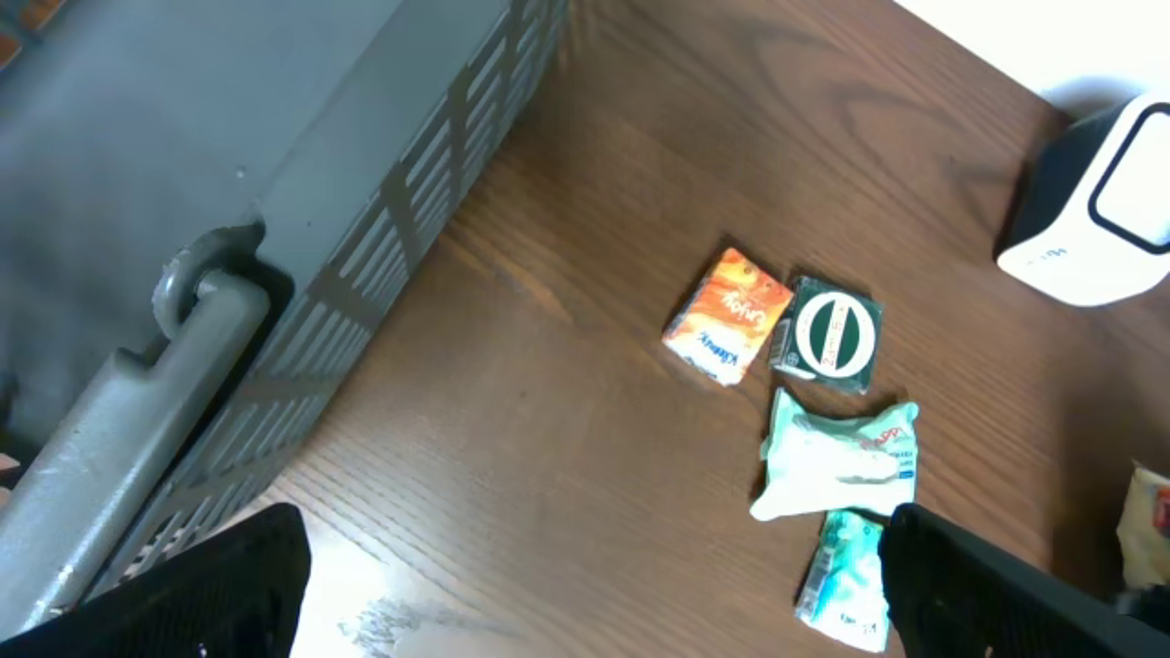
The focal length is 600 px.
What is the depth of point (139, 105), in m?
0.340
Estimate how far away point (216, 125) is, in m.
0.346
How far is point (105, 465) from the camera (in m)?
0.089
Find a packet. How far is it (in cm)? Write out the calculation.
Position in the image: (843, 463)
Edge pixels: (761, 454), (914, 469)
Span in pixels = √((914 - 761)² + (469 - 454)²) = 154 px
True span ≈ 9.8 cm
Depth = focal length · true span / span in pixels = 600 · 9.8 / 154 = 38.2 cm
